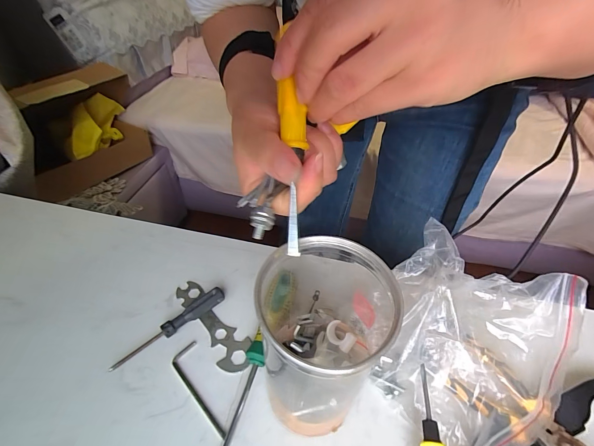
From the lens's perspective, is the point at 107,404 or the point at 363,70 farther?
the point at 107,404

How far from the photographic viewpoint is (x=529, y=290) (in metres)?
0.288

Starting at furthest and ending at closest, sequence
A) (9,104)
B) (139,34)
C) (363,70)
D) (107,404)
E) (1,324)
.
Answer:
(139,34), (9,104), (1,324), (107,404), (363,70)

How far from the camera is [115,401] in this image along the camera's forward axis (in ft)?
0.930

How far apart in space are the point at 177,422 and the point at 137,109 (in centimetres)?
106.5

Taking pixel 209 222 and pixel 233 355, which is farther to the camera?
pixel 209 222

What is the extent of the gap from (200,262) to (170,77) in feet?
3.711

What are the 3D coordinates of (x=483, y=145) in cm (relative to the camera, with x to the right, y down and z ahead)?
(23.0, -9.6, 37.6)

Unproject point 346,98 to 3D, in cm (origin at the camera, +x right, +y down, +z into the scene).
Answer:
(2.4, -6.0, 14.7)

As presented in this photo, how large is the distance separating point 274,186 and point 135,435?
252 mm

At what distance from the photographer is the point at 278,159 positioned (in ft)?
0.535

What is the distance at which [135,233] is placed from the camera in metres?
0.418

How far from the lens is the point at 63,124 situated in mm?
823

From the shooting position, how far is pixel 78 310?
353mm

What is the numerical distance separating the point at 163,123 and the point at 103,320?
83.6cm

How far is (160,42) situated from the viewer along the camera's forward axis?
3.785 feet

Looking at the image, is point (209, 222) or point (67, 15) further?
point (209, 222)

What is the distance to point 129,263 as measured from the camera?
396mm

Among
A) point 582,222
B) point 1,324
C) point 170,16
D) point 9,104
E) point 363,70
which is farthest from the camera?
point 170,16

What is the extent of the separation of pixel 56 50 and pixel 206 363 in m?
1.249

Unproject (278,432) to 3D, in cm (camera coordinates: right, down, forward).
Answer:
(-1.7, 18.4, 26.8)

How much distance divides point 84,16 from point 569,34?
121.0 cm

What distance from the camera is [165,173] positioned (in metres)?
1.059
